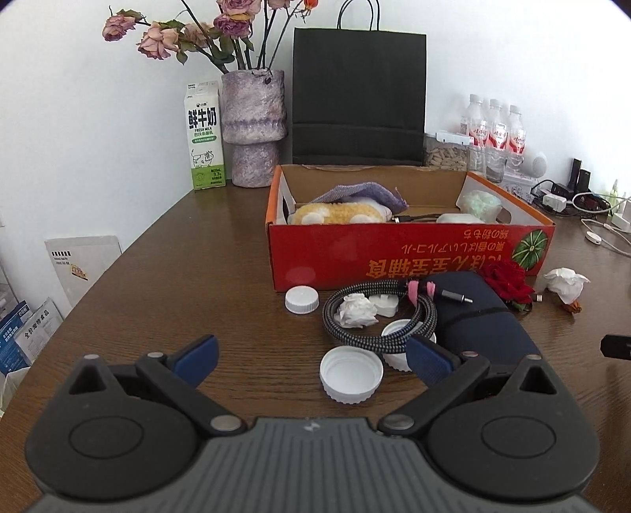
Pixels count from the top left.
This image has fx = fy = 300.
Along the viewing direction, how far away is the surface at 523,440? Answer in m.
0.042
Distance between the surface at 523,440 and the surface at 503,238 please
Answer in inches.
10.6
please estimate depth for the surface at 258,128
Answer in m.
0.502
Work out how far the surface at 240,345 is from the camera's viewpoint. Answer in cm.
22.1
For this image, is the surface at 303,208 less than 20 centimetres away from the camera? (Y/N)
N
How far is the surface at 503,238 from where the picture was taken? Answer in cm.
25.7
